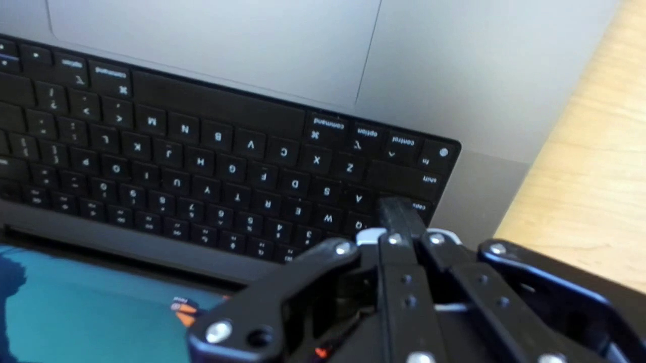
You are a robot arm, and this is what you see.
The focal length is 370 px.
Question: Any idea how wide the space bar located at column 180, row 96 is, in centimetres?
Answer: 1.7 centimetres

